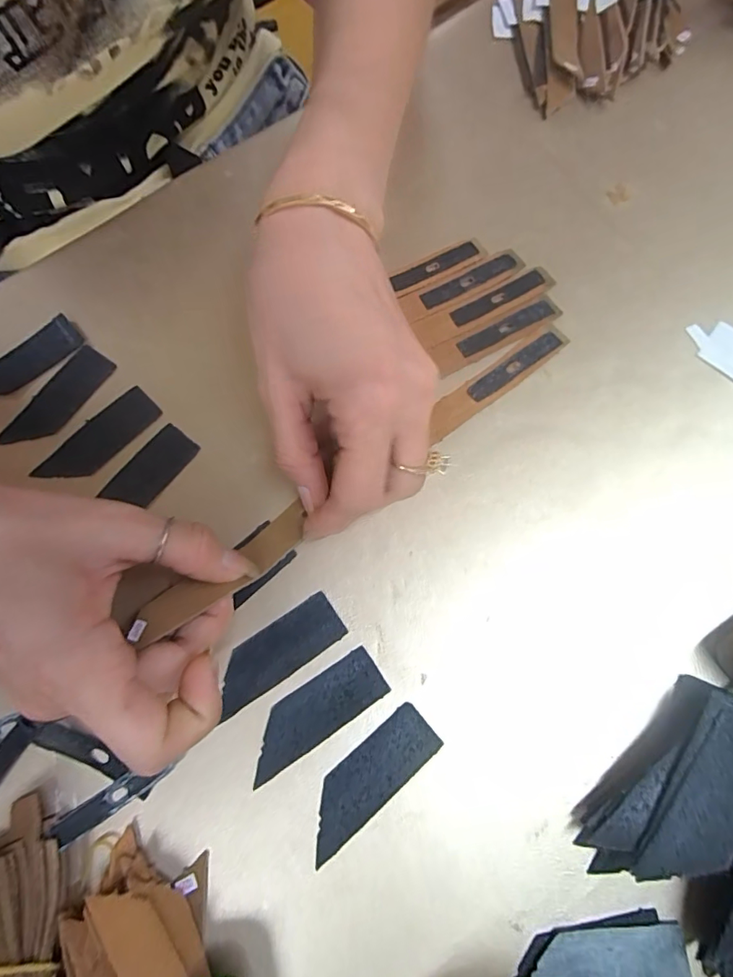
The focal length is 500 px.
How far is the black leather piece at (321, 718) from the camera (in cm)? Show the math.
Endpoints: (253, 788), (389, 686)
True size ~ 7.1 cm
Size in the image = sqrt((389 - 253)**2 + (788 - 686)**2) = 170 px
Depth = focal length * true size / size in the image = 500 * 7.1 / 170 = 20.9 cm
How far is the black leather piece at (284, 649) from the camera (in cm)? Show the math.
Endpoints: (222, 713), (346, 627)
True size ~ 6.6 cm
Size in the image = sqrt((346 - 222)**2 + (713 - 627)**2) = 151 px
Depth = focal length * true size / size in the image = 500 * 6.6 / 151 = 21.9 cm
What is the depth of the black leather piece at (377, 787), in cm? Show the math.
Endpoints: (315, 864), (440, 739)
True size ~ 7.1 cm
Size in the image = sqrt((440 - 315)**2 + (864 - 739)**2) = 177 px
Depth = focal length * true size / size in the image = 500 * 7.1 / 177 = 20.1 cm
